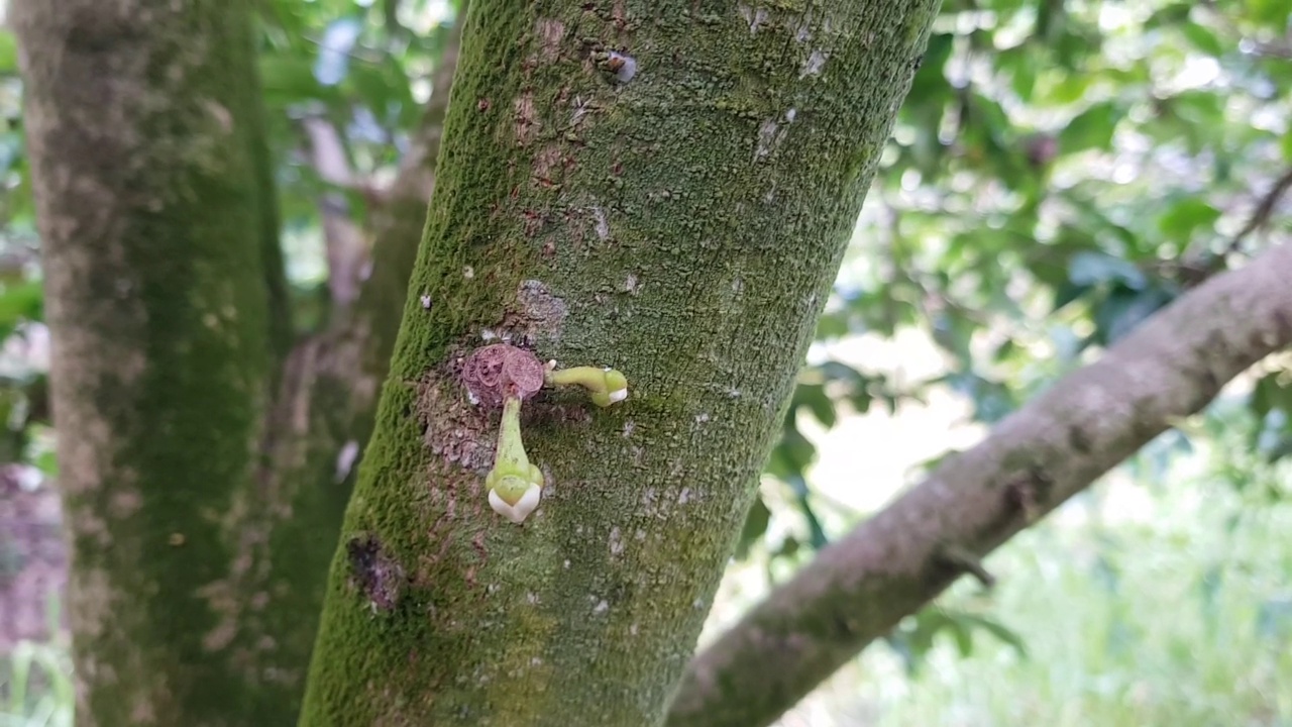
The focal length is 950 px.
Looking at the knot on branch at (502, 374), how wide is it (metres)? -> Approximately 0.020 meters
